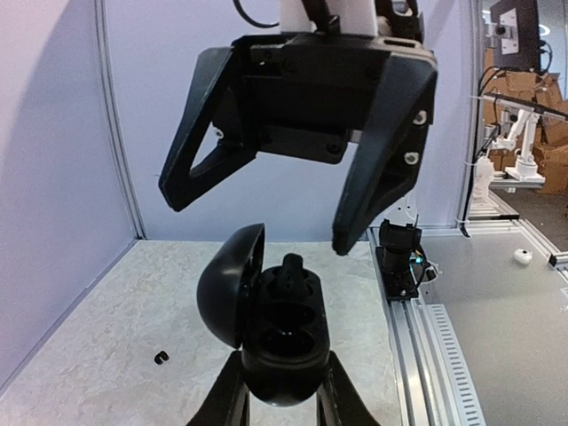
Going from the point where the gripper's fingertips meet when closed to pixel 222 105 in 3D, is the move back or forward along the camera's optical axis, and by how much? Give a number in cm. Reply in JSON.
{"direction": "forward", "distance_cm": 5.2}

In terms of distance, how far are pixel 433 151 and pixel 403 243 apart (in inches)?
12.35

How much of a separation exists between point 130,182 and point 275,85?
881mm

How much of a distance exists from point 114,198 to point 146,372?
0.579m

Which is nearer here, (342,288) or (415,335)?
(415,335)

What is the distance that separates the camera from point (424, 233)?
31.11 inches

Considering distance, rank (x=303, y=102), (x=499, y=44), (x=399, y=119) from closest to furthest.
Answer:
(x=399, y=119)
(x=303, y=102)
(x=499, y=44)

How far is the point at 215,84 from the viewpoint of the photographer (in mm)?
123

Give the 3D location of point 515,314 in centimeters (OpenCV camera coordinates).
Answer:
(47.3, 21.6, 45.9)

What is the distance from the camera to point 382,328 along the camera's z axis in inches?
19.80

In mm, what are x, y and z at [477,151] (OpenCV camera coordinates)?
(527, -153, 689)

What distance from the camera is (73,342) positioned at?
1.606 feet

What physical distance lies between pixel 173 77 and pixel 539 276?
1080 mm

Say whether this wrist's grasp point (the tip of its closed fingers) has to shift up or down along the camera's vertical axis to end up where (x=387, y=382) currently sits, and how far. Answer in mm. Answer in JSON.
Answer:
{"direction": "down", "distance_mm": 219}

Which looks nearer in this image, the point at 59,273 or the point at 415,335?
the point at 415,335

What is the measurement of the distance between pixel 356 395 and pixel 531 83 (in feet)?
13.601

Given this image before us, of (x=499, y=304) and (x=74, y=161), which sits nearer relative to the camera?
(x=499, y=304)

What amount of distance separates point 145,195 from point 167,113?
28.1 centimetres

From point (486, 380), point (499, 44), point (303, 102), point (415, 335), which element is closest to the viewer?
point (303, 102)

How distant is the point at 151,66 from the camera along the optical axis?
0.730 metres

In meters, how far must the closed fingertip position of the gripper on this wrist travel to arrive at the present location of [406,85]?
0.106

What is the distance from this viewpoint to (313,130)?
15.6cm

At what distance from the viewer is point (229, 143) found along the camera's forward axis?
16.1 cm

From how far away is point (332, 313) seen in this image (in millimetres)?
557

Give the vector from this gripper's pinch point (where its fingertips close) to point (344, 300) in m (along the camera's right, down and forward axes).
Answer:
(0.128, 0.135, 0.494)

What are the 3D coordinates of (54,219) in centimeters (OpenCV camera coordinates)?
(-55.0, 2.8, 59.1)

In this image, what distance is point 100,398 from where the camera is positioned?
378 mm
